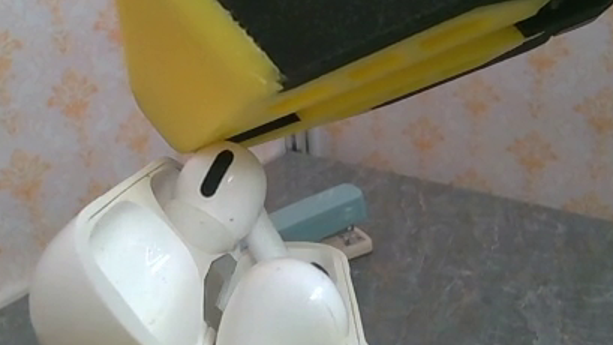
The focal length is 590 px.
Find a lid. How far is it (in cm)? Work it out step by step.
Location: (119, 281)
Endpoints: (31, 320), (207, 256)
Apparent span = sqrt((207 - 31)^2 + (320 - 256)^2) = 187 px
Real span: about 2.3 cm
Distance from the camera = focal length * real span / apparent span = 590 * 2.3 / 187 = 7.3 cm
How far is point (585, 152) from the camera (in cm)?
66.0
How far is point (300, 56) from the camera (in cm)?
6.8
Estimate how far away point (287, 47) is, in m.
0.068
